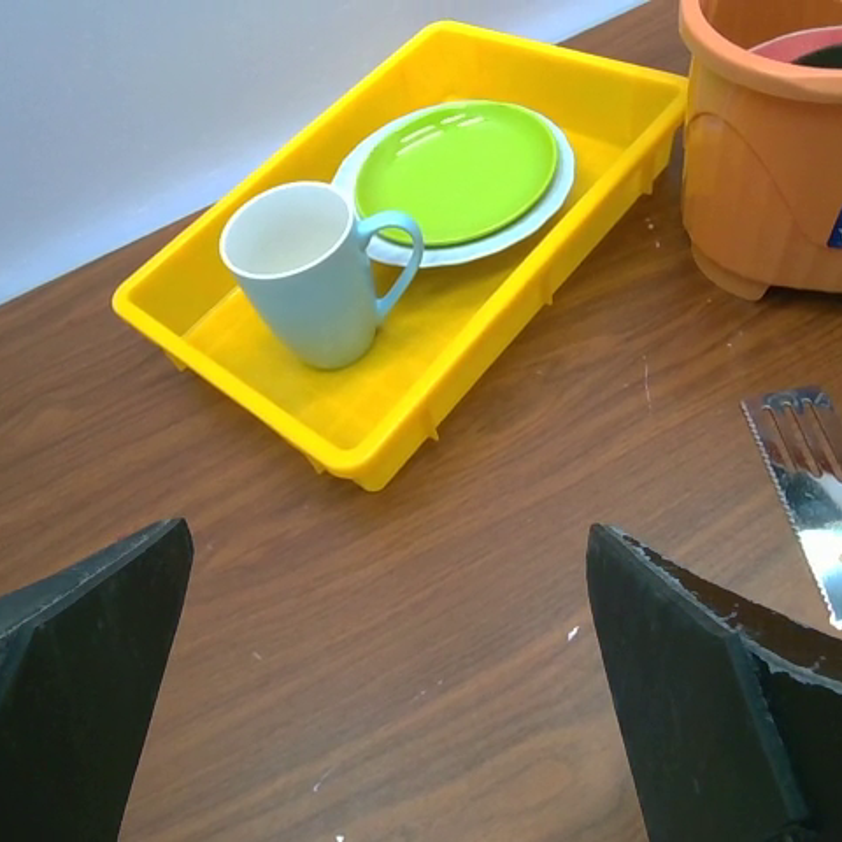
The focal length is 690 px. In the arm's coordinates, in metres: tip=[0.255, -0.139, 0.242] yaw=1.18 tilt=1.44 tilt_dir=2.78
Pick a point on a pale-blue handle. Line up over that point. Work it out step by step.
Pale-blue handle: pixel (390, 218)
Where the gripper would land: (504, 732)
Offset right in the picture ≈ -0.036 m
Offset up in the picture ≈ 0.262 m
Picture right, in the arm's axes = (cos(yaw), sin(yaw)) = (cos(1.18), sin(1.18)) = (0.381, 0.925)
Picture up, in the arm's axes = (-sin(yaw), cos(yaw)) = (-0.925, 0.381)
Move = offset right × picture right + offset up × picture up = -0.036 × (0.381, 0.925) + 0.262 × (-0.925, 0.381) = (-0.256, 0.067) m
Goal = tip + move = (0.255, -0.139) + (-0.256, 0.067) = (-0.001, -0.072) m
Distance to move = √((-0.256)² + 0.067²) = 0.265 m
Lined up before the move (within 0.02 m)? 0.265 ≥ 0.02, so no
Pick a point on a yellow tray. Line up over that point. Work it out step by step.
Yellow tray: pixel (355, 420)
Where the gripper would land: (504, 732)
Offset right in the picture ≈ -0.083 m
Offset up in the picture ≈ 0.192 m
Picture right, in the arm's axes = (cos(yaw), sin(yaw)) = (cos(1.18), sin(1.18)) = (0.381, 0.925)
Picture up, in the arm's axes = (-sin(yaw), cos(yaw)) = (-0.925, 0.381)
Move = offset right × picture right + offset up × picture up = -0.083 × (0.381, 0.925) + 0.192 × (-0.925, 0.381) = (-0.209, -0.004) m
Goal = tip + move = (0.255, -0.139) + (-0.209, -0.004) = (0.046, -0.143) m
Distance to move = √((-0.209)² + (-0.004)²) = 0.209 m
Lined up before the move (within 0.02 m)? 0.209 ≥ 0.02, so no
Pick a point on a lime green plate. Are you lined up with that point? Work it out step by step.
Lime green plate: pixel (465, 167)
Where the gripper would land: (504, 732)
Offset right in the picture ≈ 0.004 m
Offset up in the picture ≈ 0.375 m
Picture right, in the arm's axes = (cos(yaw), sin(yaw)) = (cos(1.18), sin(1.18)) = (0.381, 0.925)
Picture up, in the arm's axes = (-sin(yaw), cos(yaw)) = (-0.925, 0.381)
Move = offset right × picture right + offset up × picture up = 0.004 × (0.381, 0.925) + 0.375 × (-0.925, 0.381) = (-0.345, 0.147) m
Goal = tip + move = (0.255, -0.139) + (-0.345, 0.147) = (-0.090, 0.008) m
Distance to move = √((-0.345)² + 0.147²) = 0.375 m
Lined up (within 0.02 m)? 0.375 ≥ 0.02, so no
